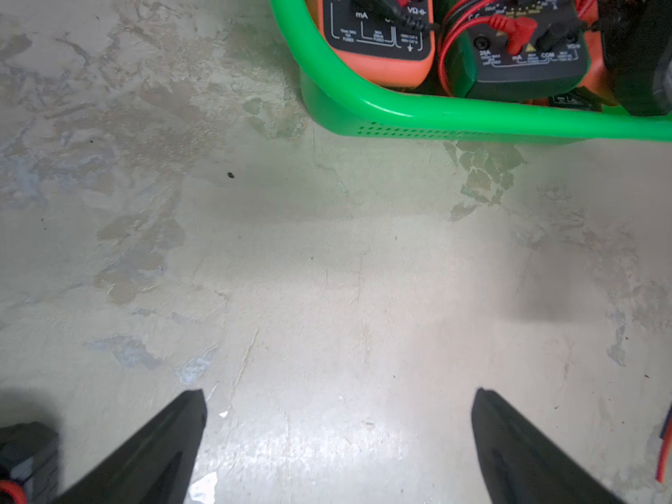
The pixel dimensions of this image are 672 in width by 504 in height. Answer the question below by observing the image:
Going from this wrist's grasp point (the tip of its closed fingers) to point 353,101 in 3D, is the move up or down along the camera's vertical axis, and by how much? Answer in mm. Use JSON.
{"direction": "up", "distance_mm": 115}

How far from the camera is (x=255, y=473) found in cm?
18.8

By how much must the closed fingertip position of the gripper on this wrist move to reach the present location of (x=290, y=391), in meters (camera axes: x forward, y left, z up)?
(0.103, 0.034, -0.042)

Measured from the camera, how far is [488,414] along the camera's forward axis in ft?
0.29

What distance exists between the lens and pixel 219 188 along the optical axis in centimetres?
19.7

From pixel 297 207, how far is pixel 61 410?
176 millimetres

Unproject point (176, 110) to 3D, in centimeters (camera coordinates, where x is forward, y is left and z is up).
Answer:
(19.4, 10.9, 9.1)

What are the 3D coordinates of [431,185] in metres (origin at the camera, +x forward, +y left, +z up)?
(0.249, -0.086, 0.056)

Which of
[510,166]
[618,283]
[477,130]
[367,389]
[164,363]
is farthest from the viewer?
[618,283]

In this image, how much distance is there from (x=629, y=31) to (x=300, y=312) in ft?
0.97

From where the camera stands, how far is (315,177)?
0.716 ft

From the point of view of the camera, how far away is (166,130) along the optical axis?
19.1cm

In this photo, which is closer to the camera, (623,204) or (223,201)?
(223,201)

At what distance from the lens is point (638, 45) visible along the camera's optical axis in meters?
0.18

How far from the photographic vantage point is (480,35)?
0.16 metres

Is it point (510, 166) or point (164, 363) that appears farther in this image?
point (510, 166)

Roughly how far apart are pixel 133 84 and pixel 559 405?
43.4 cm

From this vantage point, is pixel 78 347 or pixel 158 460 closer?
pixel 158 460

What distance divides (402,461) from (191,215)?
230 millimetres

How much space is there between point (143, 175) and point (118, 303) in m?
0.08

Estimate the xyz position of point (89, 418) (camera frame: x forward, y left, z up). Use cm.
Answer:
(16.6, 14.0, -8.9)

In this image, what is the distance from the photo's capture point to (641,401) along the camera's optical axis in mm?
305

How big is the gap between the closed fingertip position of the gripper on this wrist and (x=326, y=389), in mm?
119

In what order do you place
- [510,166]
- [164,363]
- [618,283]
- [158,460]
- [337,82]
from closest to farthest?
1. [158,460]
2. [337,82]
3. [164,363]
4. [510,166]
5. [618,283]

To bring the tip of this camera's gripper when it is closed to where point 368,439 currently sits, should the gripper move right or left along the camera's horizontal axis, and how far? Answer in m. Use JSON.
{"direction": "right", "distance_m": 0.022}

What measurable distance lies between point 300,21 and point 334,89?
0.100 ft

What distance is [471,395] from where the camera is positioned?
0.793 feet
